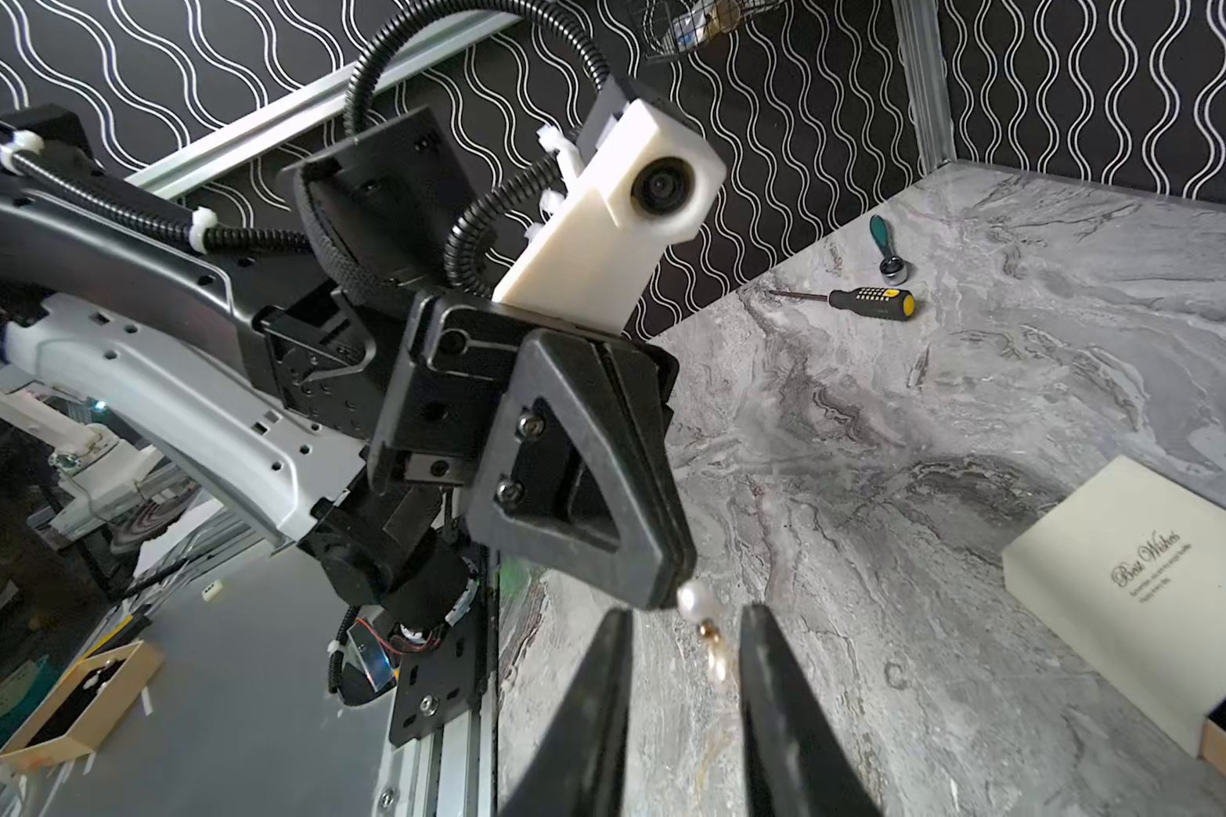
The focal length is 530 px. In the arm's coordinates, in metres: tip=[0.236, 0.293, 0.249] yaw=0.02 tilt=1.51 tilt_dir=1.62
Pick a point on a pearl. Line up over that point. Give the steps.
Pearl: pixel (695, 596)
Going straight down, the gripper lands: below the picture
Offset right in the picture: about -0.007 m
Offset up in the picture: about 0.020 m
Picture right, in the arm's axes = (cos(yaw), sin(yaw)) = (cos(0.02), sin(0.02)) = (1.000, 0.020)
Picture up, in the arm's axes = (-sin(yaw), cos(yaw)) = (-0.020, 1.000)
Move = offset right * picture right + offset up * picture up = -0.007 * (1.000, 0.020) + 0.020 * (-0.020, 1.000) = (-0.007, 0.020) m
New position = tip + move = (0.236, 0.293) + (-0.007, 0.020) = (0.229, 0.313) m
Distance to move = sqrt((-0.007)^2 + 0.020^2) = 0.021 m
Lined up already (within 0.02 m)? 0.021 >= 0.02, so no
